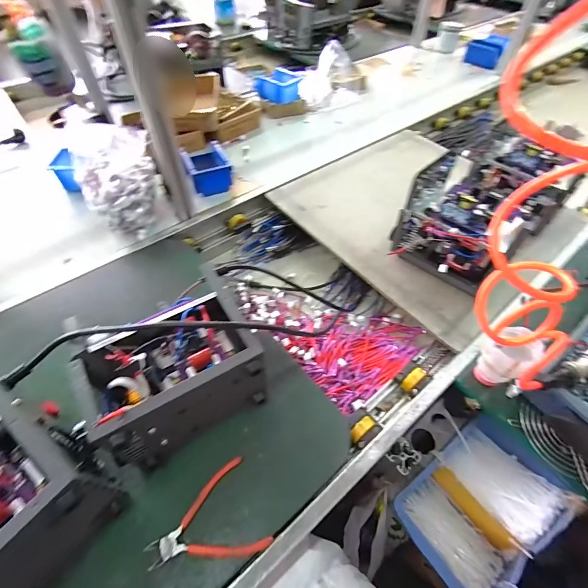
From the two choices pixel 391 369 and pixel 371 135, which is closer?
pixel 391 369

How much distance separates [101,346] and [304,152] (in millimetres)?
853

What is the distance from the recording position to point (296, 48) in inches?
61.03

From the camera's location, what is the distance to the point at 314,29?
4.899 feet

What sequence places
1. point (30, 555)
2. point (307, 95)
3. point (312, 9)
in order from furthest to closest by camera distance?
point (312, 9), point (307, 95), point (30, 555)

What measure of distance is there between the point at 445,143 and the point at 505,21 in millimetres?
979

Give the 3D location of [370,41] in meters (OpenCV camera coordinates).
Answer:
(0.382, -1.265, 1.624)

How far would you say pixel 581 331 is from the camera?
1.720 ft

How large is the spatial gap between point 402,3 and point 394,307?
202.6 cm

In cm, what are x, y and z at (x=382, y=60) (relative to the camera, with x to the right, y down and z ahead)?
(38.8, -102.7, 142.9)

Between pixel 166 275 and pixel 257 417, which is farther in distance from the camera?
pixel 166 275

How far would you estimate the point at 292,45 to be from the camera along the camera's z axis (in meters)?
1.550

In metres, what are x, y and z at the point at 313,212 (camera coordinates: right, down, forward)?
(0.049, -0.208, 0.824)

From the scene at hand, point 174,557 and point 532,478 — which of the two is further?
point 532,478

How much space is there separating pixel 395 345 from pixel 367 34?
5.707ft

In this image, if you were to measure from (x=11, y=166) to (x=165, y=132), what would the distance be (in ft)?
2.249

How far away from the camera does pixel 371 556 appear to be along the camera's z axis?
2.259 ft

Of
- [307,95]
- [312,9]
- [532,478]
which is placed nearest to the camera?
[532,478]

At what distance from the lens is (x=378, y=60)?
1.440 metres

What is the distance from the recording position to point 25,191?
0.936 m

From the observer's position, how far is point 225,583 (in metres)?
0.387

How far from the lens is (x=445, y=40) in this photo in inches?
60.20

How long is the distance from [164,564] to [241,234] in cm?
65.5
